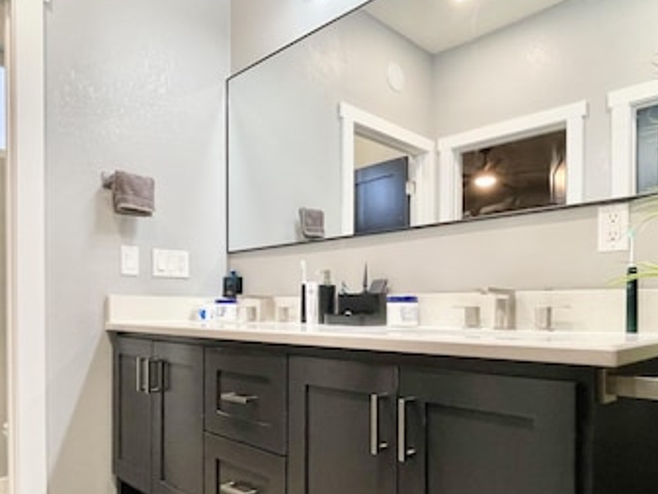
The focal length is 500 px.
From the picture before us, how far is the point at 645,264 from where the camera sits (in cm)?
115

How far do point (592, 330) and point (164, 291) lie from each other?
1647mm

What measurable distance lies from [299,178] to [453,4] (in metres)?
0.82

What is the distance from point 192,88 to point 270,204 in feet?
2.09

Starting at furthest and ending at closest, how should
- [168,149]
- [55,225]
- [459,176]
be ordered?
1. [168,149]
2. [55,225]
3. [459,176]

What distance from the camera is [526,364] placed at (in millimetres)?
767

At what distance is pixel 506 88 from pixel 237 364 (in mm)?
1092

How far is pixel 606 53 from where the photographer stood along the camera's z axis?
1307 millimetres

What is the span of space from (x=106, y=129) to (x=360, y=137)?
0.99m

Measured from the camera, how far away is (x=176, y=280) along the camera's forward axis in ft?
7.16

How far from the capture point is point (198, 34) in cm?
241

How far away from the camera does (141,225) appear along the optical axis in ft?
6.91

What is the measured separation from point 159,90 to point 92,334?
105cm

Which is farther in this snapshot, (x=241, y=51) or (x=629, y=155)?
(x=241, y=51)

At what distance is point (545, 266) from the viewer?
1332mm

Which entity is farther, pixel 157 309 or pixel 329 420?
pixel 157 309

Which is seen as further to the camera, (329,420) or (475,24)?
(475,24)

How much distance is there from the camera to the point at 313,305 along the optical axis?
1798 mm

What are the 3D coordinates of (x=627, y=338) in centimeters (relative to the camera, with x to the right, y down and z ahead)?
(62, 19, 98)

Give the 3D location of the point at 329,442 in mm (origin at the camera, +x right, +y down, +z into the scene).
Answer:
(2, 432, 1037)

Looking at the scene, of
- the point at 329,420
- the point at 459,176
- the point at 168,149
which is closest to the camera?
the point at 329,420

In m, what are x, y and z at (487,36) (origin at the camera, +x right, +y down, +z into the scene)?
(0.47, -0.60, 1.55)

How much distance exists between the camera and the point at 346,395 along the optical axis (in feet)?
3.34
